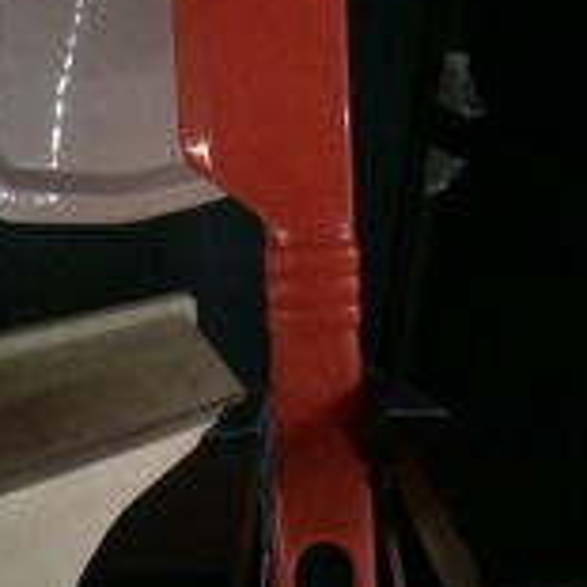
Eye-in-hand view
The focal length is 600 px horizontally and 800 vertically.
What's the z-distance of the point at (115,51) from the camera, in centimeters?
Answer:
31.4 cm
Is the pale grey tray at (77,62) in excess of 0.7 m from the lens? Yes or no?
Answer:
no
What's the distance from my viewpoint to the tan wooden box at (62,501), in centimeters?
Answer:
25.0 cm
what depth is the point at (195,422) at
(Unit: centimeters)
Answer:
28.4 cm
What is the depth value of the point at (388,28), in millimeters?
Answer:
414 mm
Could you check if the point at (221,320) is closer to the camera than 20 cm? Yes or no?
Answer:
no
